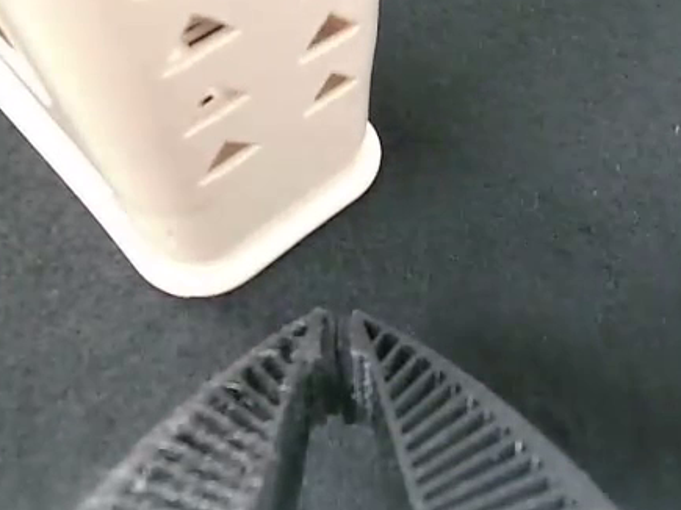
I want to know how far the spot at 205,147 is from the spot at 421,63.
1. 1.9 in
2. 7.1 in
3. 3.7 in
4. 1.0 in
3
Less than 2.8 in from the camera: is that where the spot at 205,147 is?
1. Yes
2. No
2
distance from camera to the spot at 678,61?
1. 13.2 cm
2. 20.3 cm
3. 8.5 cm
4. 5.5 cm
2
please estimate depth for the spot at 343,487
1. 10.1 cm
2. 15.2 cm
2
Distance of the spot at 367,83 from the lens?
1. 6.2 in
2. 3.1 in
1
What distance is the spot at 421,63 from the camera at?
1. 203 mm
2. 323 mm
1
